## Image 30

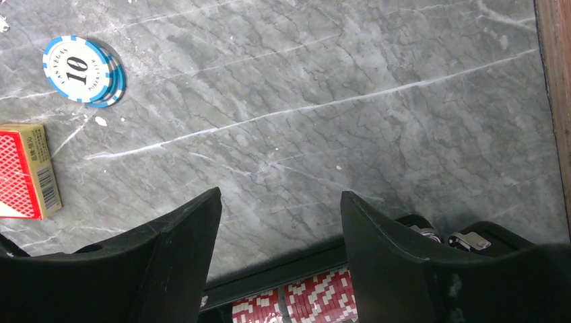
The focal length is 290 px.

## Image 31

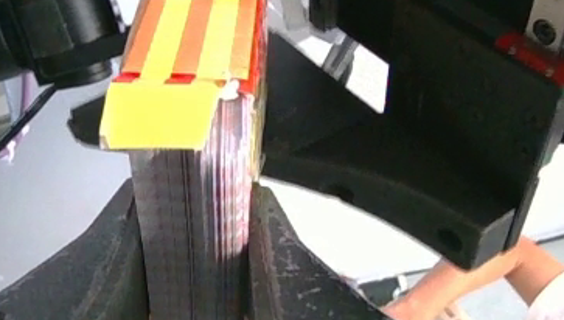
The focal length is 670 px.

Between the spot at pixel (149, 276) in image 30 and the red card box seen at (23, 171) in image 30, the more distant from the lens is the red card box seen at (23, 171) in image 30.
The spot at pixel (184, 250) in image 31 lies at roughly 0.100 meters from the camera.
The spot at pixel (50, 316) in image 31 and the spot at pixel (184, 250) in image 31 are 0.027 meters apart.
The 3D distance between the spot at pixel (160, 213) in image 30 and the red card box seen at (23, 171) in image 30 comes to 0.090 meters.
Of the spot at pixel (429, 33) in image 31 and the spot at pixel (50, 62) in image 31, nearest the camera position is the spot at pixel (429, 33) in image 31.
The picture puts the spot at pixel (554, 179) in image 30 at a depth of 0.227 meters.
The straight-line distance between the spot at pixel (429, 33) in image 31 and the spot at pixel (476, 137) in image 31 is 0.029 meters.
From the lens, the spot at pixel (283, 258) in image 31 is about 0.098 meters away.
